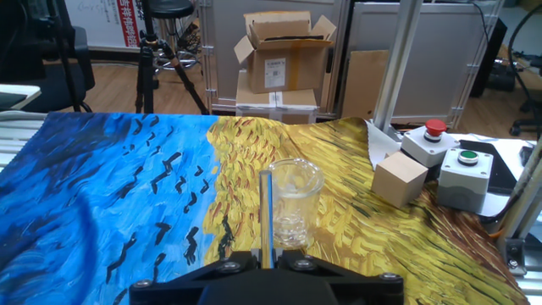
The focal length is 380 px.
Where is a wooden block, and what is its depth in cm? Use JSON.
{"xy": [400, 173], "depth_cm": 60.4}
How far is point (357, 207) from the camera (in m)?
0.623
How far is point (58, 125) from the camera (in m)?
0.775
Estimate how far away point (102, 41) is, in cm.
284.4
